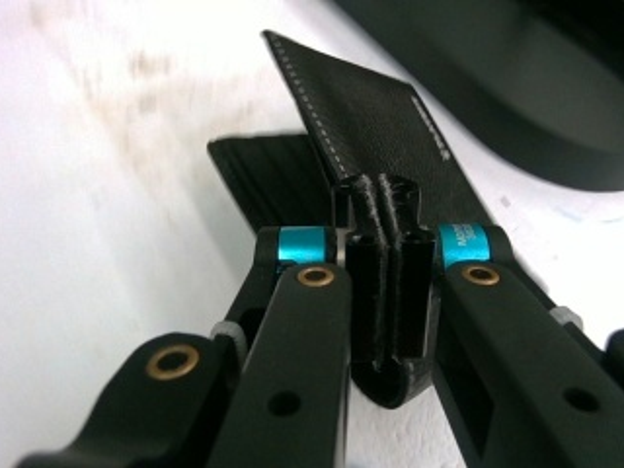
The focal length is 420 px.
(1) How big is the depth gap between point (541, 170) and point (305, 443)?
Solution: Around 163 mm.
(2) Using depth, how far is point (305, 443) from point (332, 301)?
Solution: Around 28 mm.
(3) Compared with point (279, 24), is point (396, 424) farther from the camera? Yes or no?
Solution: No.
(4) What is the depth value of point (332, 301)?
Solution: Around 72 mm.
(5) is point (455, 104) further away than 500 mm from cam
Yes or no?
Solution: No.
(6) depth of point (562, 129)
Solution: Around 233 mm.
(7) Please determine how far apart point (396, 424) and point (455, 104) are.
Solution: Around 165 mm.
